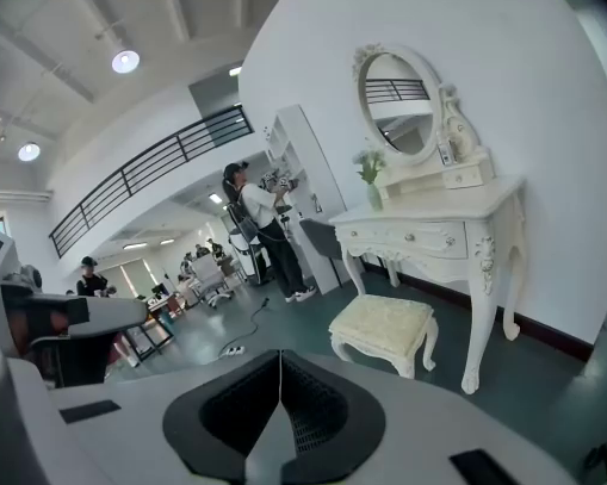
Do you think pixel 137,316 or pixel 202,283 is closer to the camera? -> pixel 137,316
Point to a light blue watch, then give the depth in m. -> light blue watch not found
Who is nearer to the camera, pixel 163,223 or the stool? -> the stool
